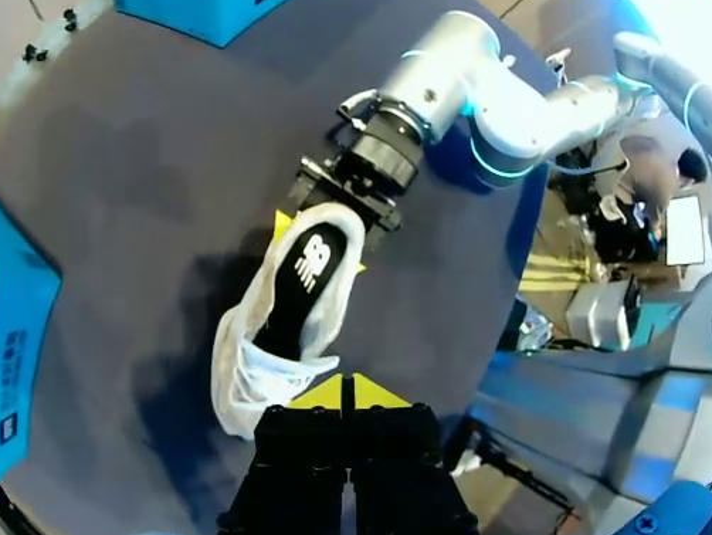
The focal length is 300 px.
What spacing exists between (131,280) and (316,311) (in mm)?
239

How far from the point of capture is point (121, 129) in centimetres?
28.8

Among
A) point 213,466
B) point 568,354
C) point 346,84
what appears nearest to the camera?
point 213,466

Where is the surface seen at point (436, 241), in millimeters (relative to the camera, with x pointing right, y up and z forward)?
(119, 38, 435)

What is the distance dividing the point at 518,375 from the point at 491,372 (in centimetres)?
10.0

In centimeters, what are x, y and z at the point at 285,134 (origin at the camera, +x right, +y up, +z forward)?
(-9.4, 17.9, 36.8)

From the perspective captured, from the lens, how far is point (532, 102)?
26.6 cm

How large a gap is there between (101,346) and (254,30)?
1.715 feet

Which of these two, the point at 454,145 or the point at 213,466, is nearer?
the point at 213,466

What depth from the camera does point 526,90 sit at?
0.878ft

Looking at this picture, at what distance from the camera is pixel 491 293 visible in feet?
1.54

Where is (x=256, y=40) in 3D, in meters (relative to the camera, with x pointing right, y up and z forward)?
(-0.156, 0.358, 0.355)

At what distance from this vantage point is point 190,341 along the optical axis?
319 millimetres

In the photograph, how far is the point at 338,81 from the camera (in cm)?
39.6

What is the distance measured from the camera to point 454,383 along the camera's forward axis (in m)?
0.44

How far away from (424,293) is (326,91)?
13.06 inches

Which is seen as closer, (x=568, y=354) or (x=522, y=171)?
(x=522, y=171)

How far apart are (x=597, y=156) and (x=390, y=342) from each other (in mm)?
1982

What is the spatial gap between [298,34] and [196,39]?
170 mm

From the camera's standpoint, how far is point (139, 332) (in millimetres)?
296

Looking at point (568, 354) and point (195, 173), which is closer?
point (195, 173)

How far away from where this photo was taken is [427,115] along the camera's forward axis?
0.28m

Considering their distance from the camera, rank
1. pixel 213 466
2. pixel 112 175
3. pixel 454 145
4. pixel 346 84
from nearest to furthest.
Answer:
1. pixel 112 175
2. pixel 213 466
3. pixel 346 84
4. pixel 454 145
